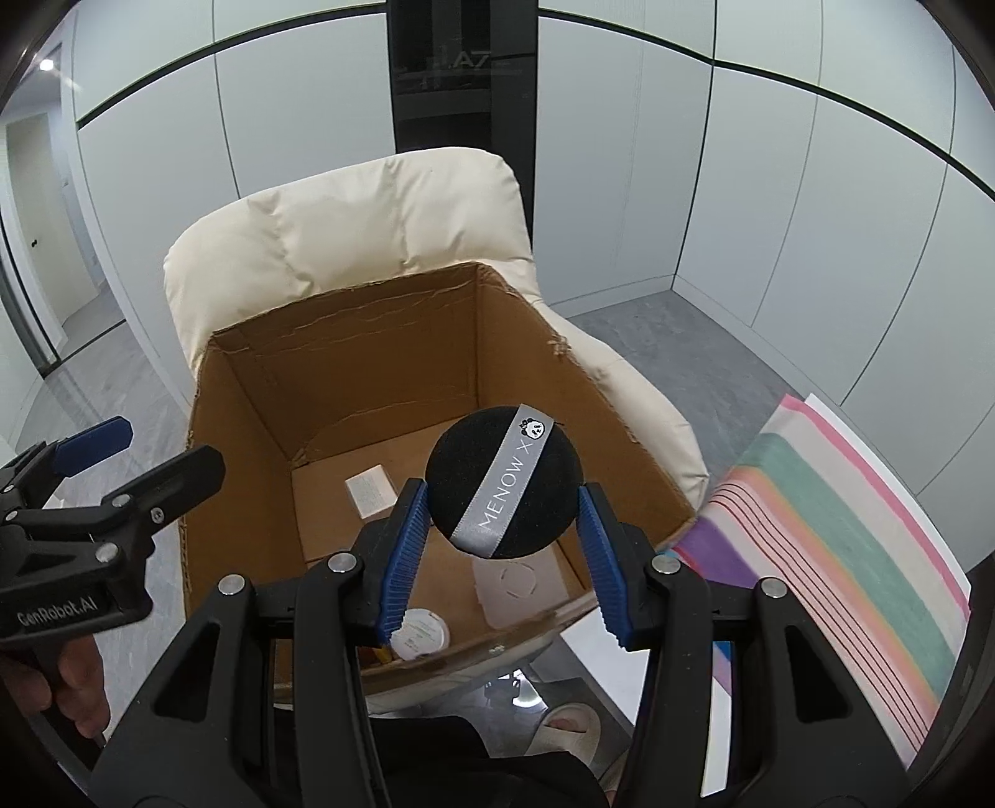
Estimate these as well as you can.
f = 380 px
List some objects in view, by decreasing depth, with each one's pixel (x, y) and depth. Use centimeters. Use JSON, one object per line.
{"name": "cream cushioned chair", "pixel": [258, 253], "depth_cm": 39.3}
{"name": "brown cardboard box", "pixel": [299, 399], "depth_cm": 37.8}
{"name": "small white box", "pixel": [372, 492], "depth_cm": 35.6}
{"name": "white round container", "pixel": [422, 632], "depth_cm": 29.5}

